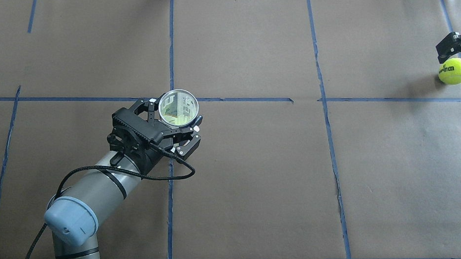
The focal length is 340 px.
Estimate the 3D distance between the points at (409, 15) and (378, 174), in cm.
50.7
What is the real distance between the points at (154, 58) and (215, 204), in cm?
42.5
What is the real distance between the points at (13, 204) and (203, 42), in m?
0.64
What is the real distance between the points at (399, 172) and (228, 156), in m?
0.41
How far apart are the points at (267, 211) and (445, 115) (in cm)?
54.6
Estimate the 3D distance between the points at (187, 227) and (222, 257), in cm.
10.1
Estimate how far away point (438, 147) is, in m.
0.86
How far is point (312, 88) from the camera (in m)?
0.91
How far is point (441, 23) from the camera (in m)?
0.99
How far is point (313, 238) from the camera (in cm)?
77.7
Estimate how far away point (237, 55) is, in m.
0.94
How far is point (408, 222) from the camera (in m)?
0.79
